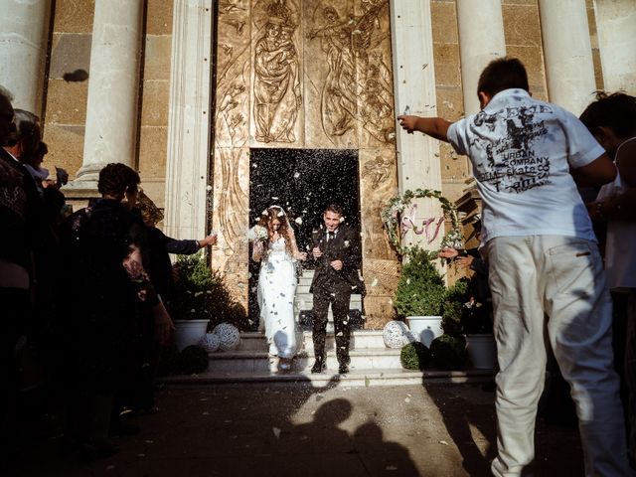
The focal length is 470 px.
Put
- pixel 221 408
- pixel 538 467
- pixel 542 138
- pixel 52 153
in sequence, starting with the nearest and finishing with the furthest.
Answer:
pixel 542 138 < pixel 538 467 < pixel 221 408 < pixel 52 153

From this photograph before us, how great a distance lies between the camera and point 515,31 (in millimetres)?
9367

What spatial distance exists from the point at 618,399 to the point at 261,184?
12.9 m

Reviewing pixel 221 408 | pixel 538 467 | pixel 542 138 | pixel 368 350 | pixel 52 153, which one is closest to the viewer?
pixel 542 138

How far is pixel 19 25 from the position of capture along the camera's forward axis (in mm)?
7762

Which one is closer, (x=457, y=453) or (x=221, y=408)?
(x=457, y=453)

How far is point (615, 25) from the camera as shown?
9352 millimetres

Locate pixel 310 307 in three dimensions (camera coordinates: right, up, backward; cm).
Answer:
(-17, -161, -1084)

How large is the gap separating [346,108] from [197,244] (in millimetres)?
4967

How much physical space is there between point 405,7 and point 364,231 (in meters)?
4.41

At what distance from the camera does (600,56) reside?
9352 millimetres

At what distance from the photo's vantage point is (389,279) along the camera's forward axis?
28.0 ft

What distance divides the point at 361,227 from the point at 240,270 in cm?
237

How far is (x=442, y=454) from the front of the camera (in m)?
3.10

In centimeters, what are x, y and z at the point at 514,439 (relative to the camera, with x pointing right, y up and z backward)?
(91, -93, -215)

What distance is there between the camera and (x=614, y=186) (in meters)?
2.54

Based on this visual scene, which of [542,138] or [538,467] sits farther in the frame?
[538,467]

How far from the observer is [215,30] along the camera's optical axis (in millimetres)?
9016

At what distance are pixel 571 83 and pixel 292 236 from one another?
577cm

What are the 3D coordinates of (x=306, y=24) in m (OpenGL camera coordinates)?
(-0.22, 4.18, -9.10)

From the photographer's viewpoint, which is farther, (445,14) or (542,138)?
(445,14)

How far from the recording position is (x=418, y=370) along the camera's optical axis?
598 centimetres

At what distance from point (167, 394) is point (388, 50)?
7455 millimetres
